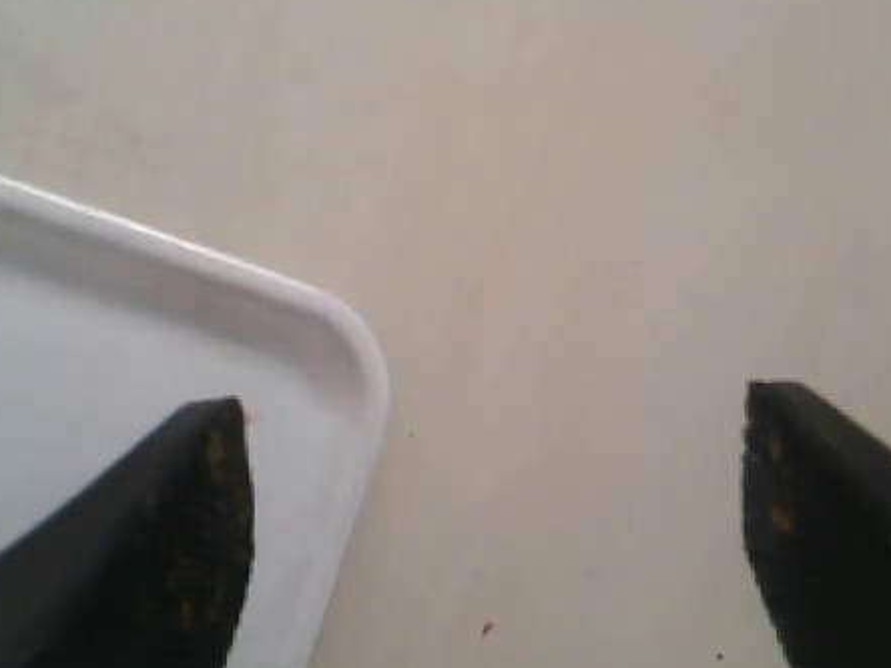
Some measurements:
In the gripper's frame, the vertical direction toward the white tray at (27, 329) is down.
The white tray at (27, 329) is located 6.5 inches from the end effector's fingertips.
